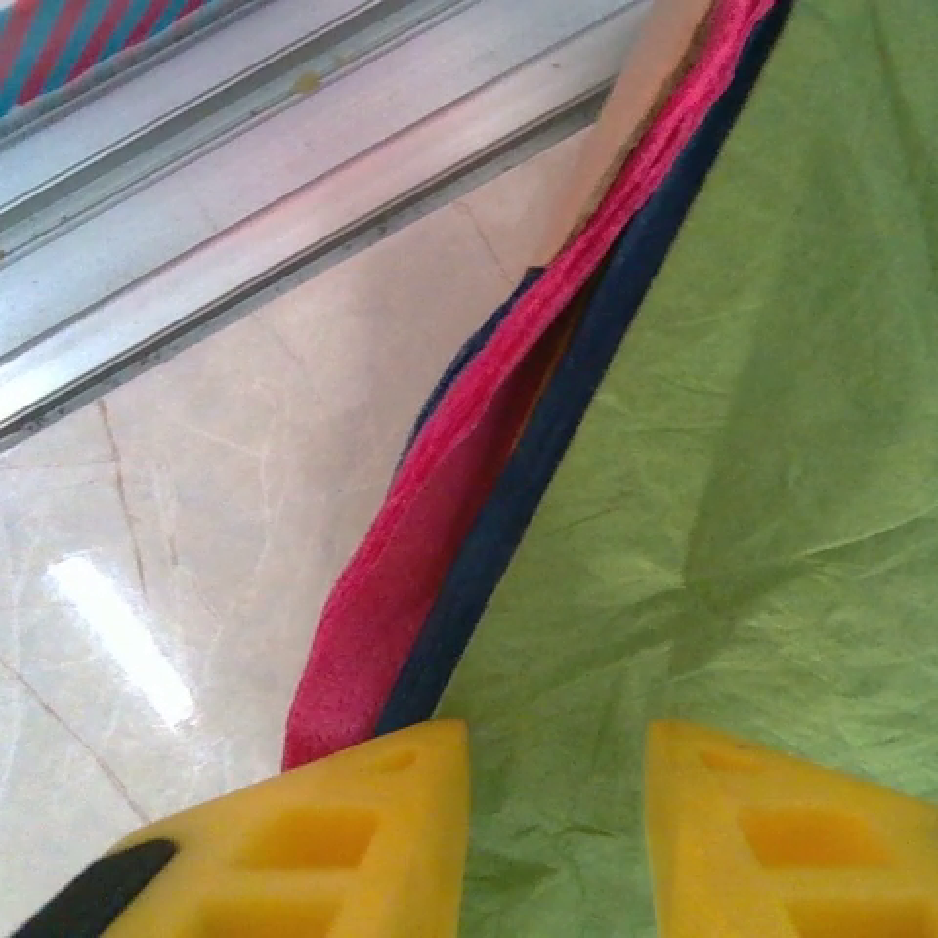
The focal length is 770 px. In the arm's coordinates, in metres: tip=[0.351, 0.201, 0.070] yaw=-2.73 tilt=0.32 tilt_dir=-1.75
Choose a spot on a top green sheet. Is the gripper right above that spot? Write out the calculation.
Top green sheet: at (860, 526)
Where the gripper would land: (558, 761)
Error right in the image ≈ 0.032 m
Error up in the image ≈ 0.030 m
Image right, in the arm's axes = (cos(yaw), sin(yaw)) = (cos(-2.73), sin(-2.73)) = (-0.916, -0.400)
Image up, in the arm's axes = (-sin(yaw), cos(yaw)) = (0.400, -0.916)
Move = error right × image right + error up × image up = 0.032 × (-0.916, -0.400) + 0.030 × (0.400, -0.916) = (-0.017, -0.040) m
New position = tip + move = (0.351, 0.201) + (-0.017, -0.040) = (0.334, 0.161) m
Distance to move = √((-0.017)² + (-0.040)²) = 0.043 m
Lined up (within 0.02 m)? 0.043 ≥ 0.02, so no
